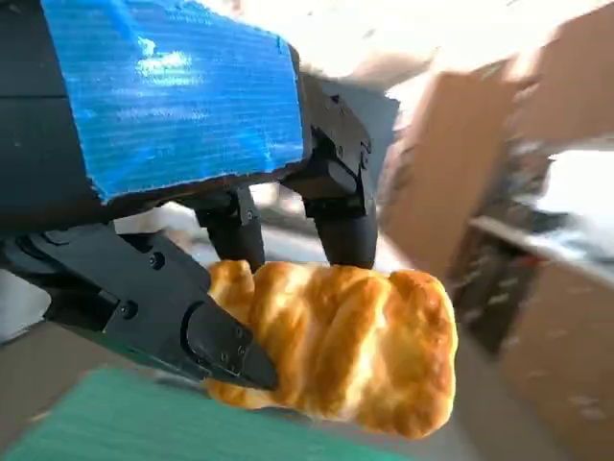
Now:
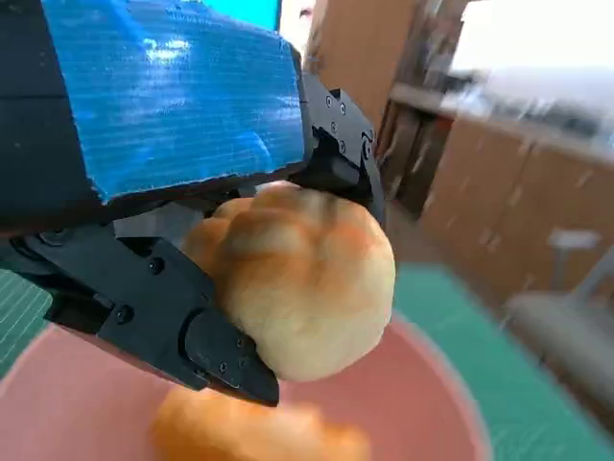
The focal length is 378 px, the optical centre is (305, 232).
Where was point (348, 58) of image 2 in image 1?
[431, 183]
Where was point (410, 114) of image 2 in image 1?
[491, 245]
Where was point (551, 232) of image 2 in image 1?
out of view
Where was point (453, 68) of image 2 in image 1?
[540, 204]
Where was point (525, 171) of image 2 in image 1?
out of view
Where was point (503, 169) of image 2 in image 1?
[602, 326]
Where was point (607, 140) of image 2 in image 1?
out of view
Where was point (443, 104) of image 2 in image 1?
[529, 239]
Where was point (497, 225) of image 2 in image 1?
[596, 390]
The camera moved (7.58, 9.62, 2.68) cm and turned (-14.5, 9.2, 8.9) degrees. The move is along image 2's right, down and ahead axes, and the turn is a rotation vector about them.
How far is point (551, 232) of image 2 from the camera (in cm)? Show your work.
In image 1: out of view, so can't triangulate
Estimated depth ≈ 159.9 cm
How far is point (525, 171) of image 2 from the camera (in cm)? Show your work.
In image 1: out of view, so can't triangulate
Estimated depth ≈ 176.7 cm
